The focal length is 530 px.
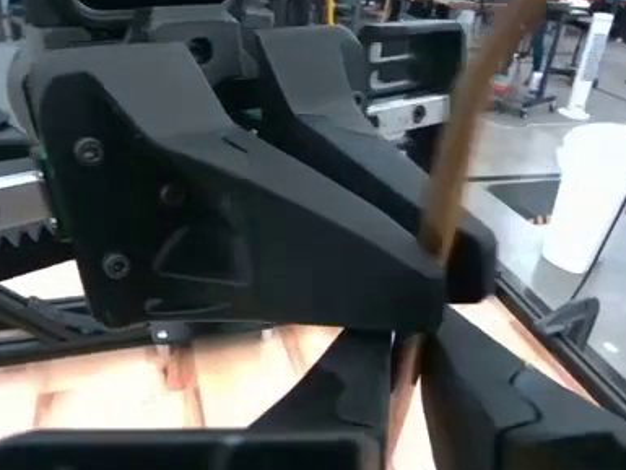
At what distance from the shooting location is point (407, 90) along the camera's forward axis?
7.08 inches

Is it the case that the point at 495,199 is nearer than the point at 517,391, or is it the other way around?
the point at 517,391

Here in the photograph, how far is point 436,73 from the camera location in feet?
0.605

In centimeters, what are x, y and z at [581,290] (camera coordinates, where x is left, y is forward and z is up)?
(-122.7, 230.3, -25.2)

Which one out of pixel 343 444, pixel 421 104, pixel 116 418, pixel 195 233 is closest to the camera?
pixel 343 444

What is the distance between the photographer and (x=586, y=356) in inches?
22.15

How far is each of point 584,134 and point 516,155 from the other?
1524 mm

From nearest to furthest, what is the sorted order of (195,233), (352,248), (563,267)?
(352,248), (195,233), (563,267)

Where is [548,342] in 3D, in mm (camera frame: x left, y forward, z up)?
(-275, 592, -125)

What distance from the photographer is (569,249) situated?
236.9cm

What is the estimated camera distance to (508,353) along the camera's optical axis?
78 millimetres

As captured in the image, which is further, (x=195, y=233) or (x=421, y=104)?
(x=421, y=104)

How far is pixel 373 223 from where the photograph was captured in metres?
0.087

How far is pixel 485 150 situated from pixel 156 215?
155.90 inches

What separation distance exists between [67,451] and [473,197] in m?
3.193

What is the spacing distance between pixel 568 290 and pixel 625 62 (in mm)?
4348

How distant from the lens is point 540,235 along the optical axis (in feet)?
8.942

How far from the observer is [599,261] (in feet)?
8.353

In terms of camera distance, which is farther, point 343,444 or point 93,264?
point 93,264

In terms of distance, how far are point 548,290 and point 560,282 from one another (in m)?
0.119

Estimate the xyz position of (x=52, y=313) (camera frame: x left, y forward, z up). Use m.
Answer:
(0.242, 0.518, -0.073)

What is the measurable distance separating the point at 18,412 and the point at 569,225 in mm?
2342

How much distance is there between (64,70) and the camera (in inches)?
3.86
